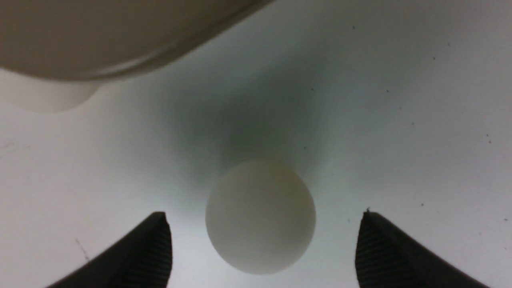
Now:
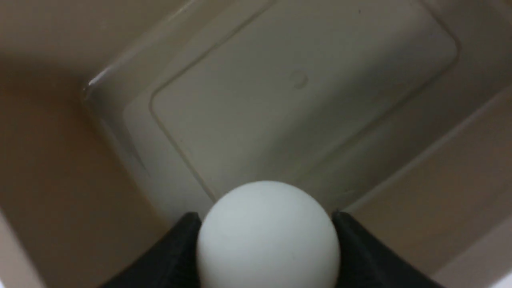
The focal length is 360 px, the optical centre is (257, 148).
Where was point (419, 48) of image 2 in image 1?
out of view
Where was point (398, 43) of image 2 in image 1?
out of view
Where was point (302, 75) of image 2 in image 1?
out of view
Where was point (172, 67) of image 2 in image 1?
out of view
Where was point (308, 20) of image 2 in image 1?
out of view
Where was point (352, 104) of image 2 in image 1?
out of view
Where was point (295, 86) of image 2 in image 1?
out of view
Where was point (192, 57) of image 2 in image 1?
out of view
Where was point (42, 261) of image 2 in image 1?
out of view
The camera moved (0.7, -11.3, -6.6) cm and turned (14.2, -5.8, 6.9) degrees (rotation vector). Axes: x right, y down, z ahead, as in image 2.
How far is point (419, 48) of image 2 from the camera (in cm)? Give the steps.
In image 1: out of view, so can't triangulate
Depth by eye ≈ 21.3 cm
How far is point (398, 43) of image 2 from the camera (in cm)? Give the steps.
In image 1: out of view, so can't triangulate
Depth by eye ≈ 21.4 cm
